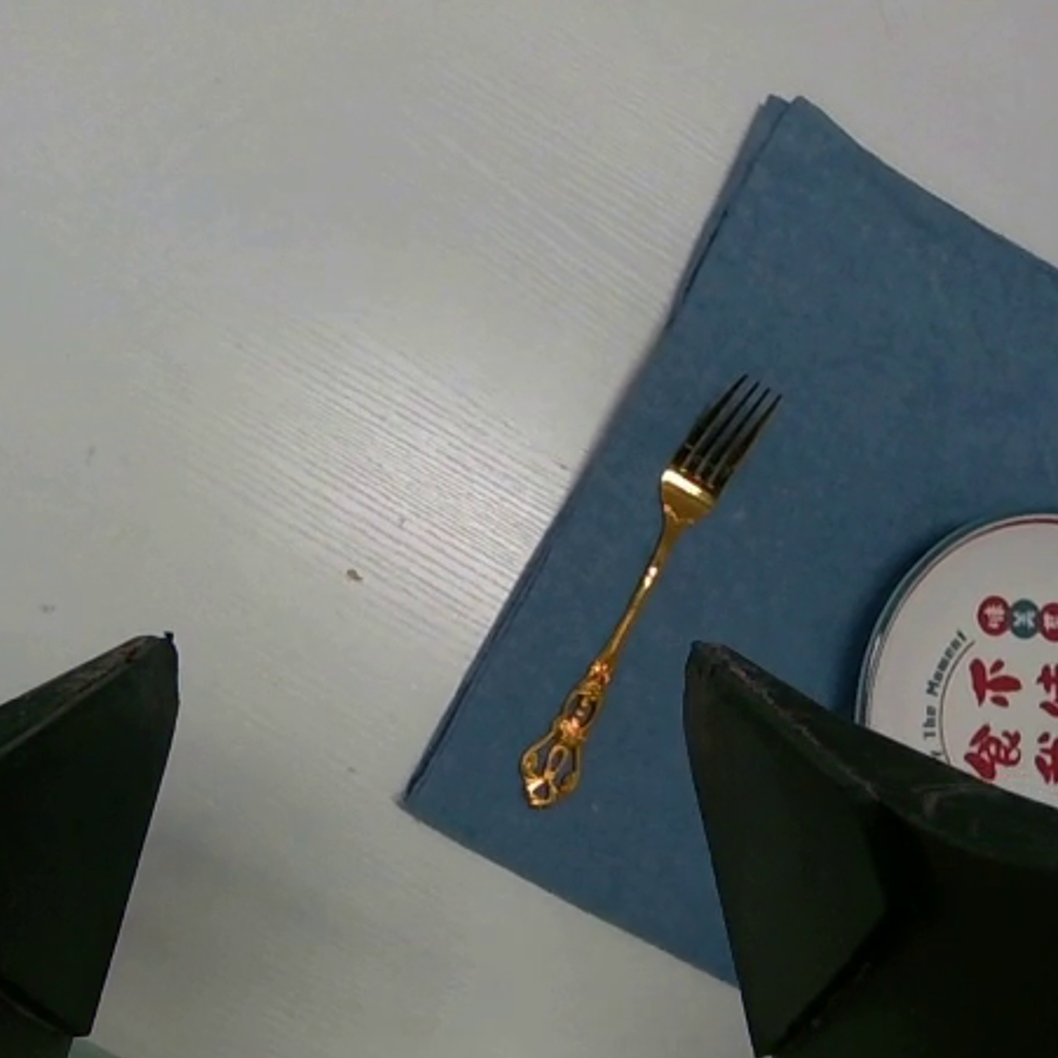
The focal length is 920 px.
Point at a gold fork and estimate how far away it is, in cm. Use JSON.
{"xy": [728, 425], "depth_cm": 40.9}
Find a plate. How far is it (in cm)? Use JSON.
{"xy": [1042, 655], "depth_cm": 42.9}
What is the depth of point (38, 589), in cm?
35.7
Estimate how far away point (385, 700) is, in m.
0.38
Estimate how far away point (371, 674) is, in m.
0.38
